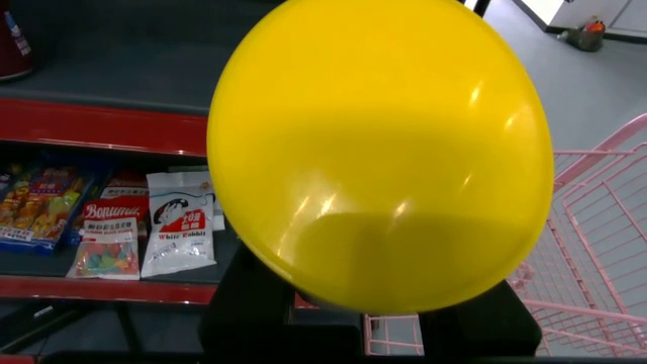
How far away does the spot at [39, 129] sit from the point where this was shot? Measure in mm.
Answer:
It's roughly 318 millimeters from the lens.
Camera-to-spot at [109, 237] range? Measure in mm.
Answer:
Depth: 645 millimeters.
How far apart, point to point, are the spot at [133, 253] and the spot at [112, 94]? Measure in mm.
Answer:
That's roughly 423 millimeters.
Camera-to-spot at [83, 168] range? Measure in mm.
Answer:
Its depth is about 739 millimeters.
